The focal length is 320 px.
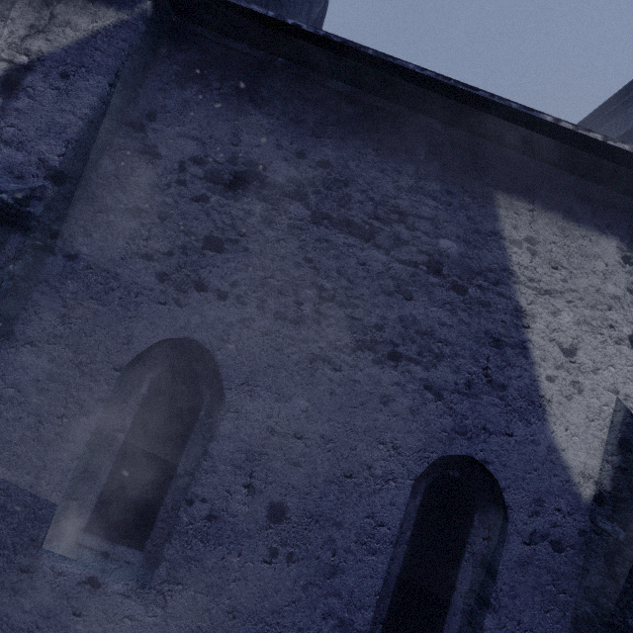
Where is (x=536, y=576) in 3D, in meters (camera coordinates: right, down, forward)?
(2.03, 2.39, 2.92)

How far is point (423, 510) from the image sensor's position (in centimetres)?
313

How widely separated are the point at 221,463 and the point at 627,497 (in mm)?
3669

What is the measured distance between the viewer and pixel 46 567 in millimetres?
2684

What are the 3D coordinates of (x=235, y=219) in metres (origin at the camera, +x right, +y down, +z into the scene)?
(-0.81, -0.98, 3.18)

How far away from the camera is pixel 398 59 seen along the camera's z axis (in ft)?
9.40

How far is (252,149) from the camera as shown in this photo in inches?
129

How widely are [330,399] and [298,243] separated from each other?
156cm

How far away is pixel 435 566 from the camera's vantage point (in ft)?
10.1

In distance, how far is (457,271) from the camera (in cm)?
325

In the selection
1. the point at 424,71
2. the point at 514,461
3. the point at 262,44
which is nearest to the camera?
the point at 424,71

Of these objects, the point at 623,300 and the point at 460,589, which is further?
the point at 623,300

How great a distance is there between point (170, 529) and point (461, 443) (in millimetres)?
2860

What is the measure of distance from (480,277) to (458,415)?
4.63 feet

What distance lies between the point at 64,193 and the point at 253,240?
5.78 feet

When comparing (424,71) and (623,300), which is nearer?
(424,71)

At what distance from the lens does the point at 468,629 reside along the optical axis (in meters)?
2.98

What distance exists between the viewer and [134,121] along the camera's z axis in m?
3.25

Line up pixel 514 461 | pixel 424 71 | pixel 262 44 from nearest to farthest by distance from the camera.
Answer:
1. pixel 424 71
2. pixel 514 461
3. pixel 262 44

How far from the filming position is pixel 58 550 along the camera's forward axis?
2.78 metres

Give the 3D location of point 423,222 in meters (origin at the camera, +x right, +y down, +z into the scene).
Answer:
(1.12, -0.98, 3.30)

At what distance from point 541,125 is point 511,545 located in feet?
12.8

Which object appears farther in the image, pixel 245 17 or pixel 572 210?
pixel 572 210
